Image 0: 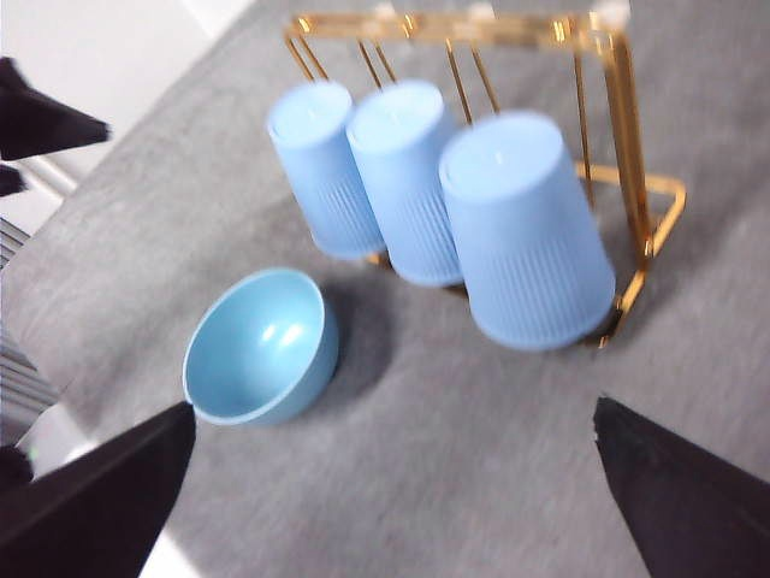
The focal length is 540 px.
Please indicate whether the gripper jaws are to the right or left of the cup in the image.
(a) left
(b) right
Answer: a
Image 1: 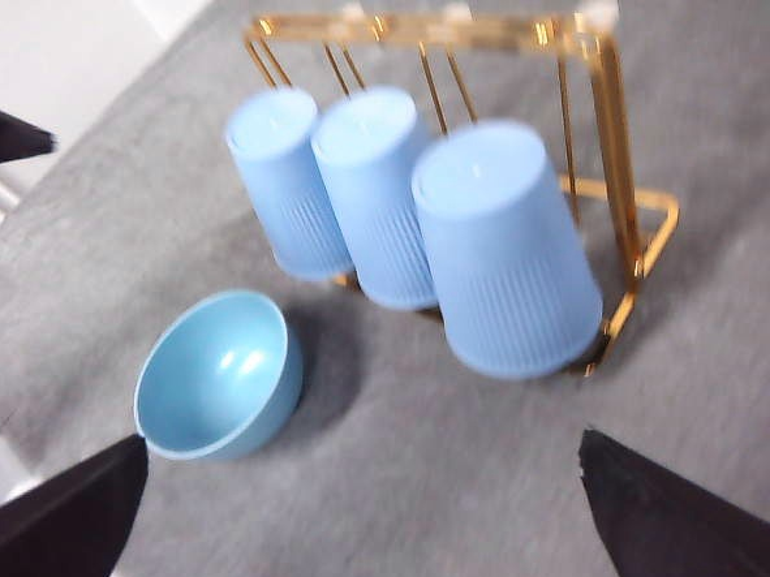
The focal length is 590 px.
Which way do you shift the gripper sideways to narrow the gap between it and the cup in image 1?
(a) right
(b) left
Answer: a
